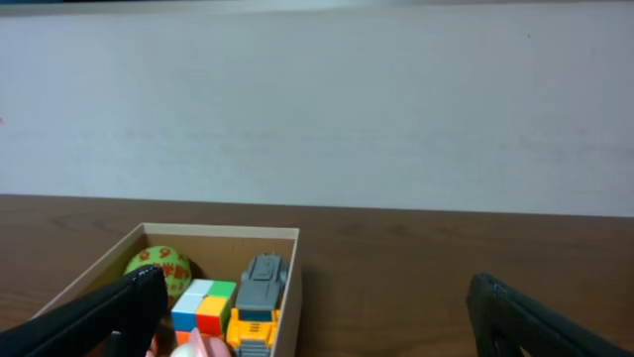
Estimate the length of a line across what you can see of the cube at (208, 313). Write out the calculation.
Actual span ≈ 3.1 cm
Endpoints: (196, 311), (228, 318)
Span in pixels = sqrt((228 - 196)^2 + (318 - 311)^2) = 33 px
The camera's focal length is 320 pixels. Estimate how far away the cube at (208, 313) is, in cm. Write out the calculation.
Depth = focal length * actual span / span in pixels = 320 * 3.1 / 33 = 30.1 cm
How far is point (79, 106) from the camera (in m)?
0.606
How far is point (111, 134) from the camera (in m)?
0.618
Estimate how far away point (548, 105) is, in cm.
52.8
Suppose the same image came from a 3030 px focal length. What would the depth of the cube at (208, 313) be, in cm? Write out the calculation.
Depth = focal length * actual span / span in pixels = 3030 * 3.1 / 33 = 284.6 cm
